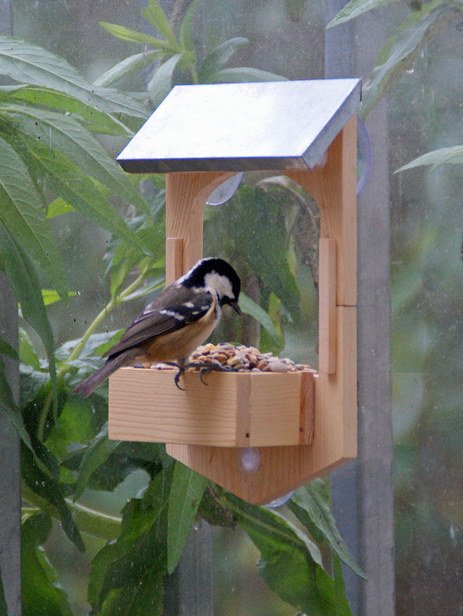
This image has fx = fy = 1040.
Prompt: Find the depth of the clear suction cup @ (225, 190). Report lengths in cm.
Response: Looks like 69.4 centimeters.

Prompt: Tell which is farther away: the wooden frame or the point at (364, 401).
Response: That would be the point at (364, 401).

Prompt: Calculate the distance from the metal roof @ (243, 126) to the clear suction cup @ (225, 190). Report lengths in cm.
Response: Somewhere around 13.6 centimeters.

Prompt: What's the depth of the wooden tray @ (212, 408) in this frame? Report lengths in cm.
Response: Its depth is about 54.4 centimeters.

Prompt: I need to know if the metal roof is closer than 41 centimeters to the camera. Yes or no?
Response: No.

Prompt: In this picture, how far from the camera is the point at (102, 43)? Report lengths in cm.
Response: Looks like 79.4 centimeters.

